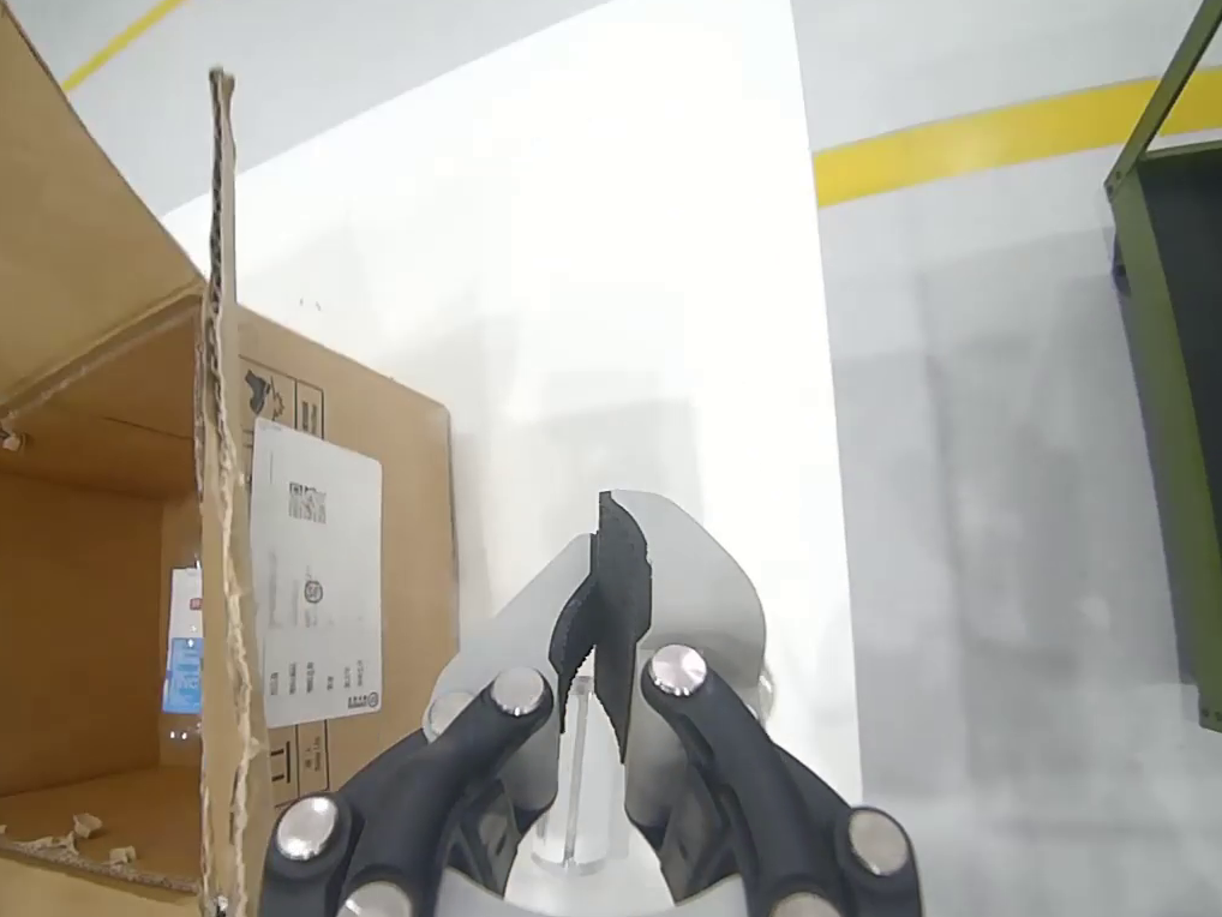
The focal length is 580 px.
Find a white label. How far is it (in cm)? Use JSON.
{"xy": [315, 492], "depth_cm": 26.6}
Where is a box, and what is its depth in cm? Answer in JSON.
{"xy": [31, 324], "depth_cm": 24.9}
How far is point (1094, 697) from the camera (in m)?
0.712
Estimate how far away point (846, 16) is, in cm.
91.0
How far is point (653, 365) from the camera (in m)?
0.320
